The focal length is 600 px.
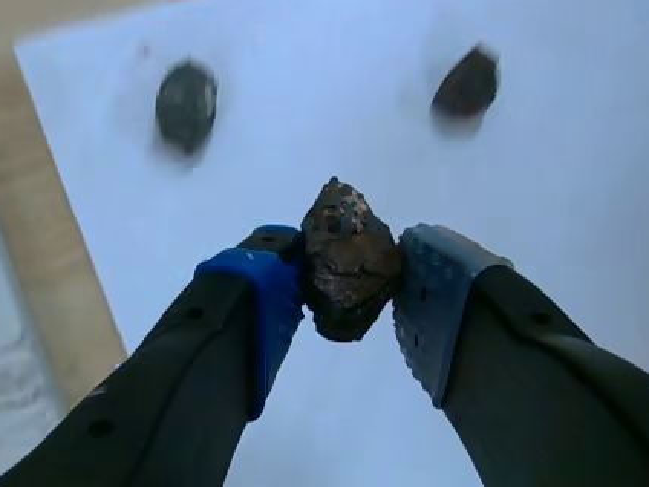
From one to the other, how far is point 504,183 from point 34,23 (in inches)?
6.96

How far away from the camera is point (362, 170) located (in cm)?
21.7

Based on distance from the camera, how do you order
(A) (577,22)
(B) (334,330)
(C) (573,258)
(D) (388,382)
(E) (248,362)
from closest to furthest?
(E) (248,362) → (B) (334,330) → (D) (388,382) → (C) (573,258) → (A) (577,22)

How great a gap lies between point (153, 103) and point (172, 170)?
0.025m

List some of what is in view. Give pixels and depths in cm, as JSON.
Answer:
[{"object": "dark mineral", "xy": [348, 259], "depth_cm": 13.5}]

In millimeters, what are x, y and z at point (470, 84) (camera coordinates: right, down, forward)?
(51, -56, 214)

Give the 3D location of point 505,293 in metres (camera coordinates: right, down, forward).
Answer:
(0.033, 0.009, 0.110)

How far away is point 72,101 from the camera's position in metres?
0.199

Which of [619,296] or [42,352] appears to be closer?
[42,352]

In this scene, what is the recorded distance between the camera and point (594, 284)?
229 millimetres

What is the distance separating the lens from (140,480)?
7.0cm

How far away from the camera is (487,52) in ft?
0.723

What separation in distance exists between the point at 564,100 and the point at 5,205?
8.24 inches

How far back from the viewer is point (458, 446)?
0.205 metres

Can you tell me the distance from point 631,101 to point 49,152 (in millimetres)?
224

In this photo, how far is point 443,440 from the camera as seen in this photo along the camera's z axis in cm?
20.4

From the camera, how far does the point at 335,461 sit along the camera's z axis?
0.638 feet

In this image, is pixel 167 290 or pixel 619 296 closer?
pixel 167 290
